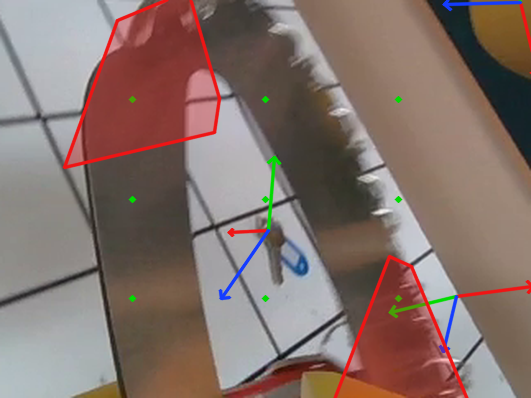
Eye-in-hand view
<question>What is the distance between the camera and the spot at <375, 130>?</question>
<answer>29.9 inches.</answer>
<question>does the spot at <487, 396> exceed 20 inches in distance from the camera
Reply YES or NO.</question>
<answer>YES.</answer>
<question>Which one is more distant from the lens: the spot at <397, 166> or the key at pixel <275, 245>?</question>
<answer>The spot at <397, 166>.</answer>
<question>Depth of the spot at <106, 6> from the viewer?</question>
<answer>19.0 inches.</answer>
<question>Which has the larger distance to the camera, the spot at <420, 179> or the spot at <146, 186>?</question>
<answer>The spot at <420, 179>.</answer>
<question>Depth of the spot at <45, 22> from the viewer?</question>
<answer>16.9 inches.</answer>
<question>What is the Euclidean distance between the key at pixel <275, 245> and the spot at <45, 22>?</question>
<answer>9.1 inches.</answer>
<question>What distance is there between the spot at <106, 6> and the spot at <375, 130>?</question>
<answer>14.9 inches.</answer>
